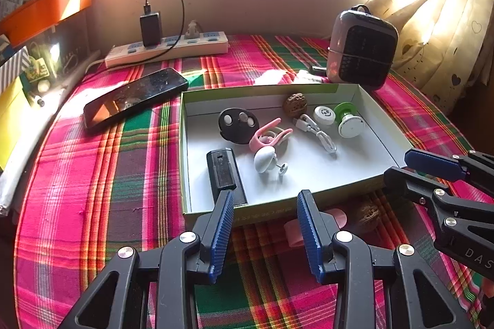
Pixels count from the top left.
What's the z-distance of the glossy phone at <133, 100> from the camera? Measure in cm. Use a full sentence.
The glossy phone at <133, 100> is at a depth of 24.5 centimeters.

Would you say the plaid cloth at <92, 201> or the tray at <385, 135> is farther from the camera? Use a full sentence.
Ranking the plaid cloth at <92, 201> and the tray at <385, 135> by depth, the farther comes out as the tray.

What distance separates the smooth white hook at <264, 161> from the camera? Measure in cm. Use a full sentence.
The smooth white hook at <264, 161> lies at roughly 18.6 centimeters from the camera.

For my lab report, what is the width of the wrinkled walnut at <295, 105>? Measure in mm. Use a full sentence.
The real width of the wrinkled walnut at <295, 105> is roughly 31 millimeters.

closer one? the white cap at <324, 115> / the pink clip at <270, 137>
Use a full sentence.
Of the white cap at <324, 115> and the pink clip at <270, 137>, the shallower in depth is the pink clip.

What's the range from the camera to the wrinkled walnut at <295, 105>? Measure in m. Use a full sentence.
The camera is separated from the wrinkled walnut at <295, 105> by 0.247 meters.

